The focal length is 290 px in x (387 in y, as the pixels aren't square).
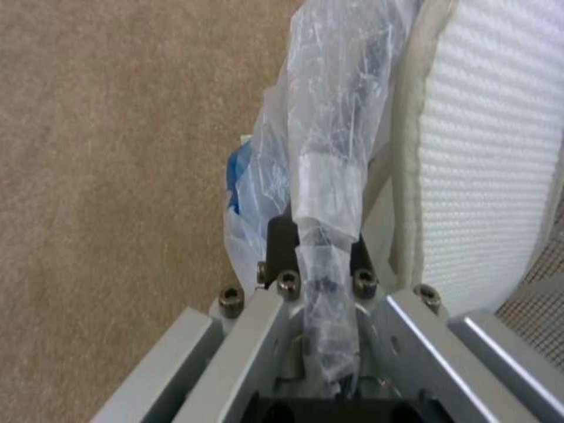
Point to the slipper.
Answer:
(487,147)

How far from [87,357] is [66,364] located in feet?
0.07

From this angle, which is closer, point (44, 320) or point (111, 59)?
point (44, 320)

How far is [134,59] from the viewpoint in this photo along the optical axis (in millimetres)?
403

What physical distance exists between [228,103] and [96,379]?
30.4 cm

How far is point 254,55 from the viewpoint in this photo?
446 mm

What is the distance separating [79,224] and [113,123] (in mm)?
107

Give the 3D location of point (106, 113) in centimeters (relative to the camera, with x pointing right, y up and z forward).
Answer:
(-23.2, 9.9, 37.6)

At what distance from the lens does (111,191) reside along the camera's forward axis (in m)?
0.35

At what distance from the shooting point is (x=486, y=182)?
5.40 inches

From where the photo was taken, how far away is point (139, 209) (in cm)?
35.5

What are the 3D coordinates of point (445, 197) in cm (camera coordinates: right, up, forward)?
(7.4, 0.5, 12.9)

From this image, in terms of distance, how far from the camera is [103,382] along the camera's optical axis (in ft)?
1.00

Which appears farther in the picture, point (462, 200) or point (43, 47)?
point (43, 47)

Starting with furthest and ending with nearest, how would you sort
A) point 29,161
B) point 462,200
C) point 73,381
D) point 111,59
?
1. point 111,59
2. point 29,161
3. point 73,381
4. point 462,200

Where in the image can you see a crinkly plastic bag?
[328,117]

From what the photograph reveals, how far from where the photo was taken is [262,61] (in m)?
0.45

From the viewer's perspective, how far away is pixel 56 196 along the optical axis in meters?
0.34

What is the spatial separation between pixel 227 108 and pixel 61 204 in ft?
0.74
